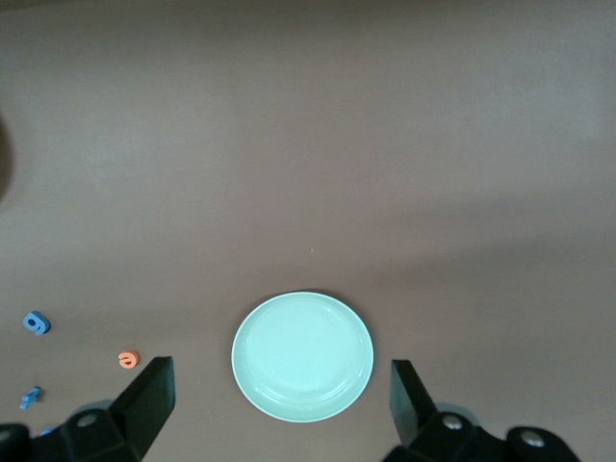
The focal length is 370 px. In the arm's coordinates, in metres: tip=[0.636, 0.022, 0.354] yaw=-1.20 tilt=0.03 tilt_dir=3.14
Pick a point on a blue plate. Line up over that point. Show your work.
Blue plate: pixel (302, 355)
Going straight down, the gripper lands at: (302, 240)
Gap right in the image ≈ -0.003 m
Gap up in the image ≈ -0.171 m
Image right, in the arm's axes = (cos(yaw), sin(yaw)) = (cos(-1.20), sin(-1.20)) = (0.362, -0.932)
Image up, in the arm's axes = (-sin(yaw), cos(yaw)) = (0.932, 0.362)
Move = gap right * image right + gap up * image up = -0.003 * (0.362, -0.932) + (-0.171) * (0.932, 0.362) = (-0.160, -0.059) m
New position = tip + move = (0.636, 0.022) + (-0.160, -0.059) = (0.476, -0.037) m
Distance to move = sqrt((-0.160)^2 + (-0.059)^2) = 0.171 m
Already lined up (within 0.02 m)? 0.171 >= 0.02, so no
